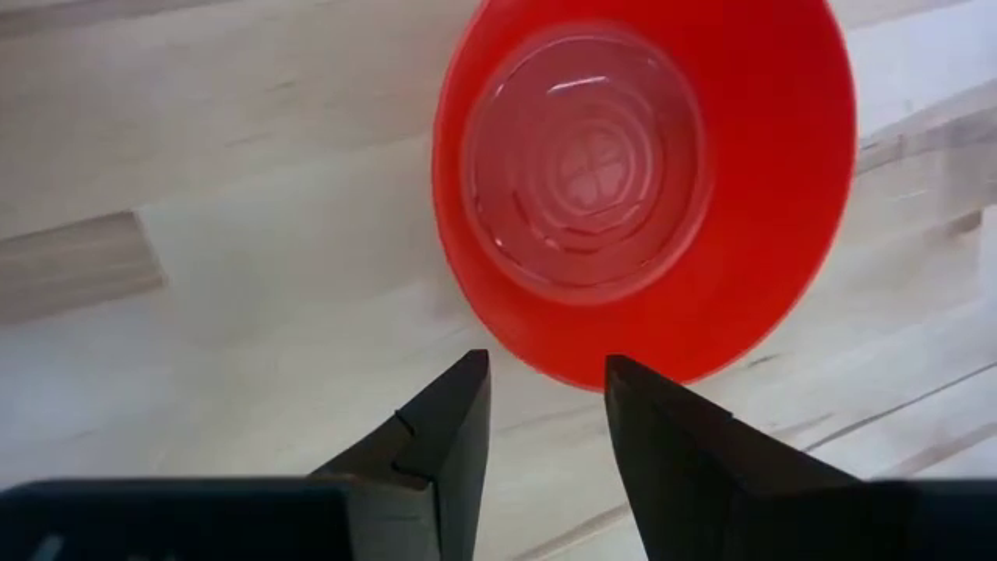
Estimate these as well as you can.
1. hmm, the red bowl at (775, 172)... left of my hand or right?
right
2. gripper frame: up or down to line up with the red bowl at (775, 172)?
Up.
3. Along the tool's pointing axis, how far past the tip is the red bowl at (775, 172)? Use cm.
Approximately 6.4 centimetres.
